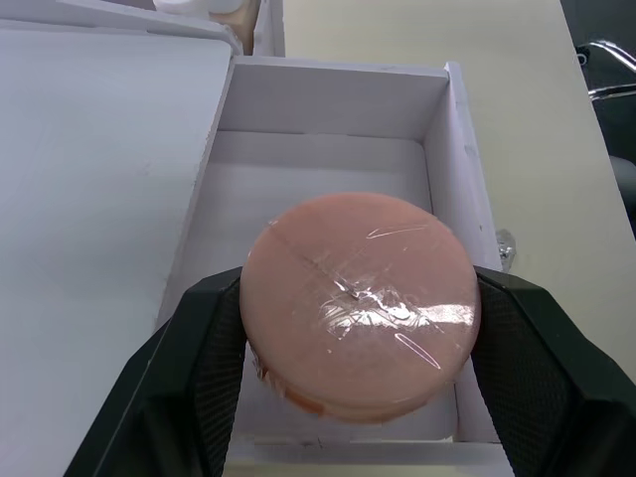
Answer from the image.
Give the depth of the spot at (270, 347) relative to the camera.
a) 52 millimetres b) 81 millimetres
b
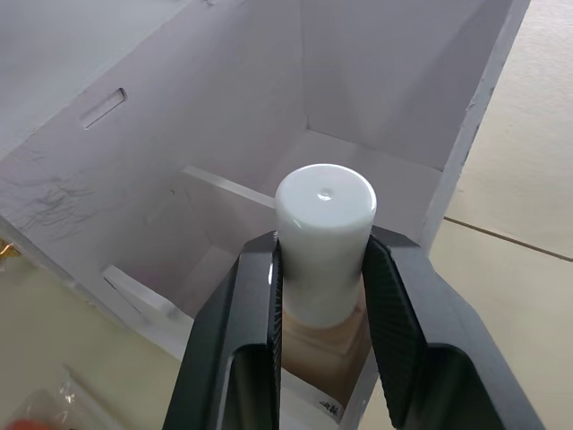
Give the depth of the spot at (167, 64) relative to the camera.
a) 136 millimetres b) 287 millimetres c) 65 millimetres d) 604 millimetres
a
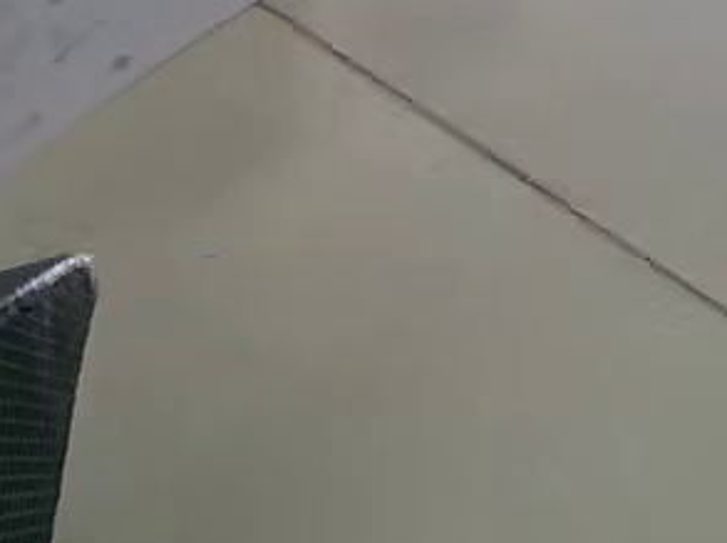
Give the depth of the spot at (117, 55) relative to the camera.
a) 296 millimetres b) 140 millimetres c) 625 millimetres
a
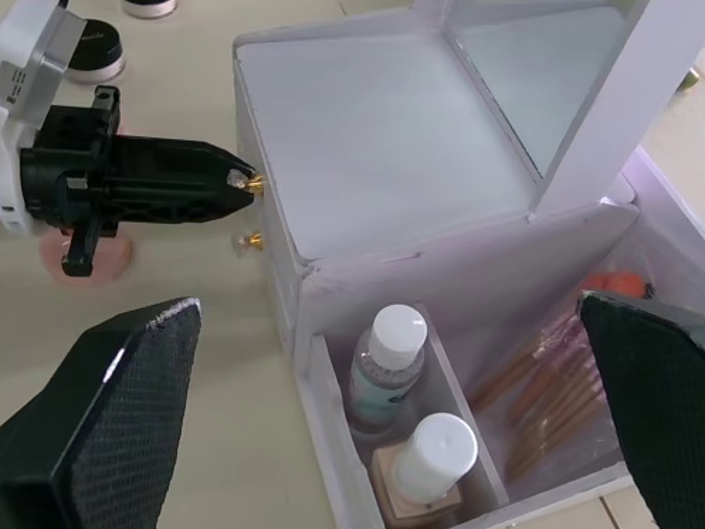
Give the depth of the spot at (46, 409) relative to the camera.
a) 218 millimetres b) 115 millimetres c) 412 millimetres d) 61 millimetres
d
